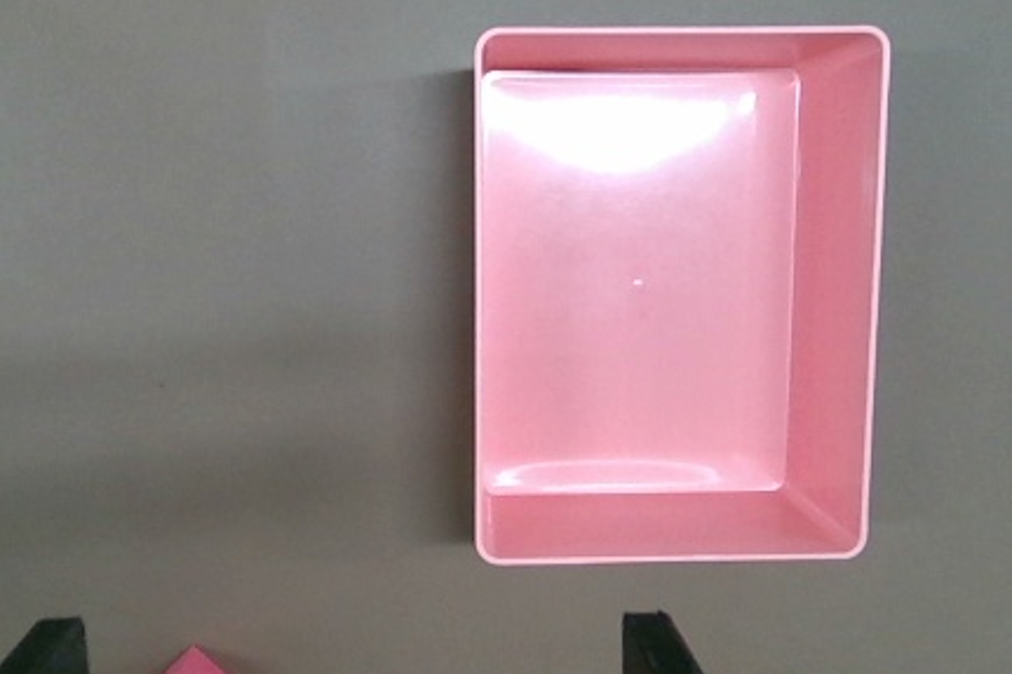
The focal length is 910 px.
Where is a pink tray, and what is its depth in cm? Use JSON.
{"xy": [679, 177], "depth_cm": 62.9}
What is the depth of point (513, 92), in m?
0.623
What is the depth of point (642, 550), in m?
0.571
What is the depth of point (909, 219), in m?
0.634
